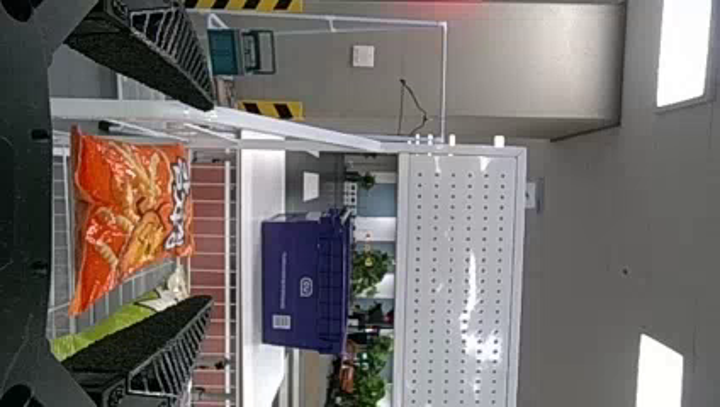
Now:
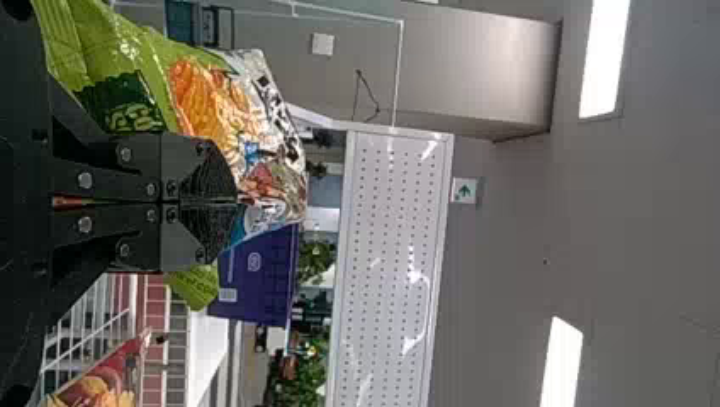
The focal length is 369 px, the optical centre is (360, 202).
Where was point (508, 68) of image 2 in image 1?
[566, 61]
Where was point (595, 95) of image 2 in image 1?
[674, 82]
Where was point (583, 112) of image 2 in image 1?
[661, 101]
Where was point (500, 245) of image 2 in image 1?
[568, 253]
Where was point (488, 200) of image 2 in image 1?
[549, 204]
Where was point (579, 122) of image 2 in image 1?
[658, 112]
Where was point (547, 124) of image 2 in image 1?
[617, 117]
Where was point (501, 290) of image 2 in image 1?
[574, 303]
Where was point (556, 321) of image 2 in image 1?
[646, 340]
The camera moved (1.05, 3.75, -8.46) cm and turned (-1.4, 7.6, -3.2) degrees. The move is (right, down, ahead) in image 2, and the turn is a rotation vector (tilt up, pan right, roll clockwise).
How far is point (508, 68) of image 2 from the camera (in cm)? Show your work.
Match in image 1: (566, 61)
Lens distortion: small
Corrected for the turn = (566, 61) rotated by (1.4, -7.6, 3.2) degrees = (515, 70)
Shift in x = 515 - 508 = 7 px, too small to triangulate
Estimated depth ~ 238.1 cm
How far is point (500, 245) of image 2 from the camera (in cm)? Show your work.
Match in image 1: (568, 253)
Lens distortion: small
Corrected for the turn = (568, 253) rotated by (1.4, -7.6, 3.2) degrees = (504, 250)
Shift in y = 250 - 245 = 5 px, too small to triangulate
Estimated depth ~ 299.6 cm
